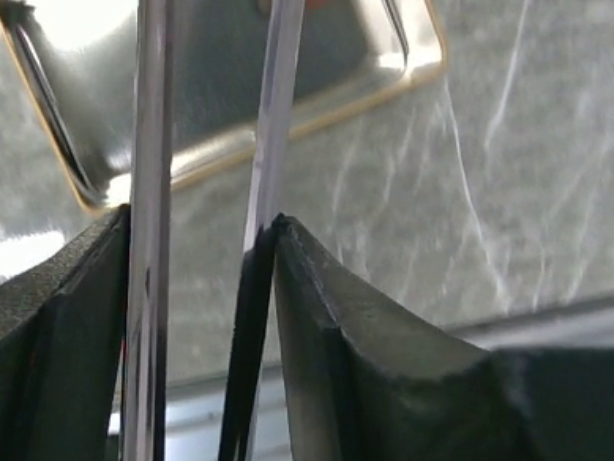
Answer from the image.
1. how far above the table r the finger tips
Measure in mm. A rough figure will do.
188 mm
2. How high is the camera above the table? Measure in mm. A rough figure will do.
334 mm
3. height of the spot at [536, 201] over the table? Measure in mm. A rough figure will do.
0 mm
